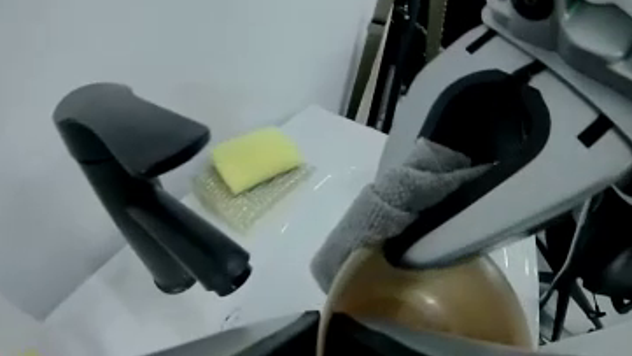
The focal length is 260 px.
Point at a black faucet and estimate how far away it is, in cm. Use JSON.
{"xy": [121, 135], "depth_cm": 7.8}
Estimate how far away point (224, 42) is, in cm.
26.0
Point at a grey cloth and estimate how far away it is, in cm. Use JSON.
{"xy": [436, 170], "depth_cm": 9.7}
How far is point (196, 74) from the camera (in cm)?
25.0
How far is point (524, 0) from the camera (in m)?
0.07
